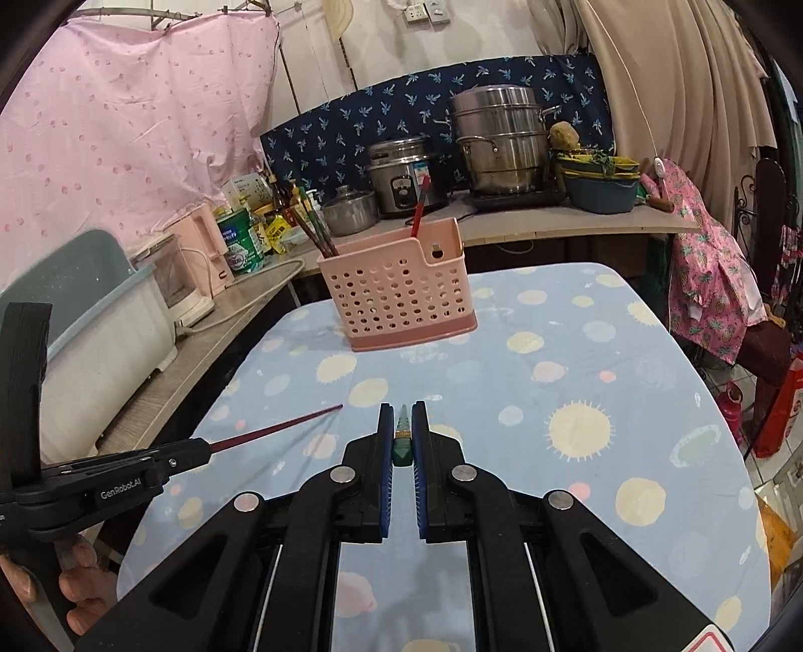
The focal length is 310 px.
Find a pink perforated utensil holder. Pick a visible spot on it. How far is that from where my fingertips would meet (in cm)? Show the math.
Where the fingertips would meet: at (406, 422), depth: about 12.9 cm
Pink perforated utensil holder: at (400, 291), depth: about 39.5 cm
Ahead = object depth - fingertip depth = 39.5 - 12.9 = 26.6 cm
Right of the fingertips: about -0.6 cm
Down from the fingertips: about -9.5 cm
Straight-line distance = sqrt(ahead^2 + right^2 + down^2) = sqrt(26.6^2 + (-0.6)^2 + (-9.5)^2) = 28.3 cm
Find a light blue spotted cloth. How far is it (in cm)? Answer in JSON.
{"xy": [570, 388], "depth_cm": 28.9}
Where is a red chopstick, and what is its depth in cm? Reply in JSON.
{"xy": [425, 184], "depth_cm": 38.0}
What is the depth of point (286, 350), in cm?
50.9
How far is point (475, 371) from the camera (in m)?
0.354
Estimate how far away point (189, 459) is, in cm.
15.3
